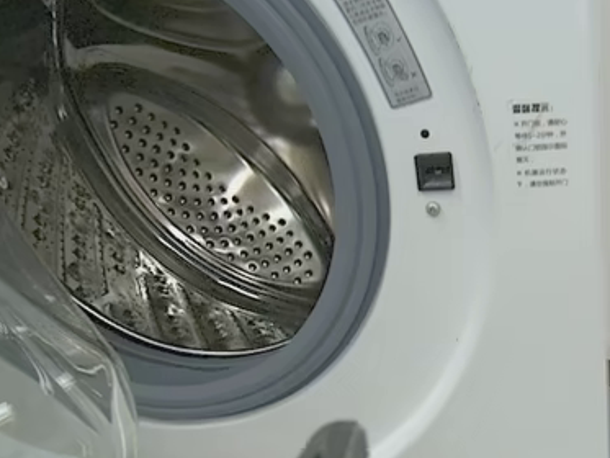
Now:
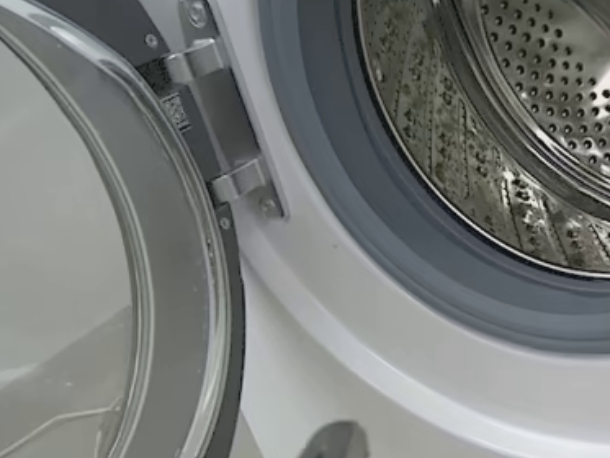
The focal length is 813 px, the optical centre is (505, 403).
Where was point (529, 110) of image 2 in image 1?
[166, 213]
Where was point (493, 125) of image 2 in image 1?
[130, 227]
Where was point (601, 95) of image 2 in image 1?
[230, 200]
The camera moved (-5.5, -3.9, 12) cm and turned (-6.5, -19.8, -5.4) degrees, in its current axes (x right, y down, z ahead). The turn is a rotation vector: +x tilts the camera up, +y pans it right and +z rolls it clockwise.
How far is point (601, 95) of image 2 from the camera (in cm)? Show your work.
In image 1: (230, 200)
Lens distortion: small
With the camera's turn undone = (230, 200) rotated by (6.5, 19.8, 5.4) degrees = (540, 99)
Parallax in x = 540 - 601 = -61 px
Pixels from centre = 540 - 505 = 35 px
Depth = (focal length * move right - pixels from centre * move ahead) / parallax = (813 * (-5.5) - 35 * 12) / (-61) = (-4471.5 - 420) / (-61) = -4891.5 / (-61) = 80.2 cm
